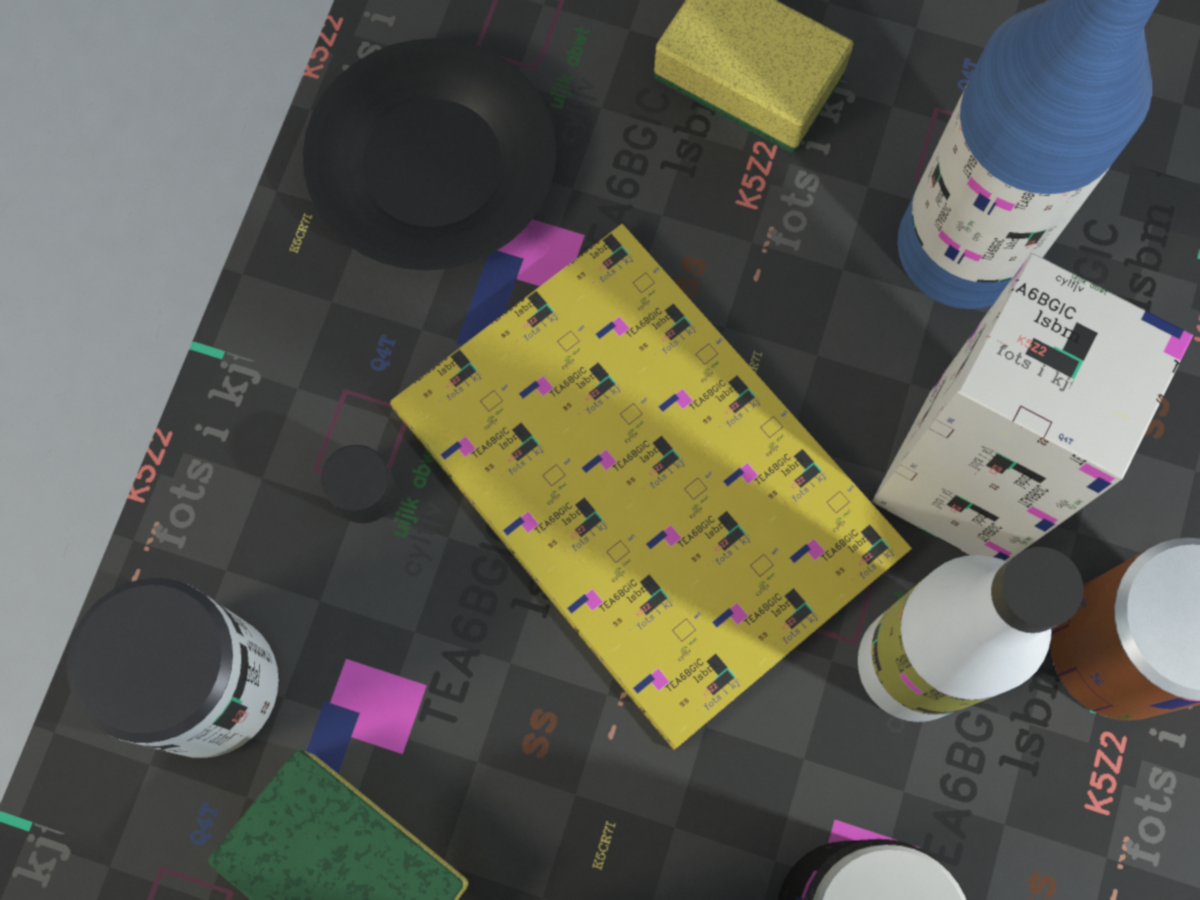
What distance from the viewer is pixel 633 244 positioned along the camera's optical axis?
0.835m

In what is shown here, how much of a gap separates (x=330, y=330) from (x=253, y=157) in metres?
0.918

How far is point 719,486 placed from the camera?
800 millimetres

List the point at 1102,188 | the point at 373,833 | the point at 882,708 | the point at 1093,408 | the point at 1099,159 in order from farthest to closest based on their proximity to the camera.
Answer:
the point at 1102,188
the point at 882,708
the point at 373,833
the point at 1099,159
the point at 1093,408

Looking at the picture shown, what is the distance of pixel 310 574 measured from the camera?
79.7 centimetres

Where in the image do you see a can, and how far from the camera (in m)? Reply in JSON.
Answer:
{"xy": [171, 670], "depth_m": 0.674}

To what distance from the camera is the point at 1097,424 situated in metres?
0.612

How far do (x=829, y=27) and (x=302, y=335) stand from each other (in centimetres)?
35.2

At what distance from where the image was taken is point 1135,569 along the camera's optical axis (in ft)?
2.259

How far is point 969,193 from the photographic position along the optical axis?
72.1 centimetres

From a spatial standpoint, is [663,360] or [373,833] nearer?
[373,833]

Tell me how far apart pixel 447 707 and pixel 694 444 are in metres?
0.188

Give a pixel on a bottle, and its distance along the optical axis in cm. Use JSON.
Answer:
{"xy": [967, 632], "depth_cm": 61.6}

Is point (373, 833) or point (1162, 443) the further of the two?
point (1162, 443)

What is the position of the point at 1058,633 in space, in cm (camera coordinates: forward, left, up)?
(77.1, -23.3, -9.3)

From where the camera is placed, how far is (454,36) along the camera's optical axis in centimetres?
87.9

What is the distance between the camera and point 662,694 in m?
0.771

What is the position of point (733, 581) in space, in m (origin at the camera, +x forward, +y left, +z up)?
(0.786, -0.069, -0.068)

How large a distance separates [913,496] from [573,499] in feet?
0.575
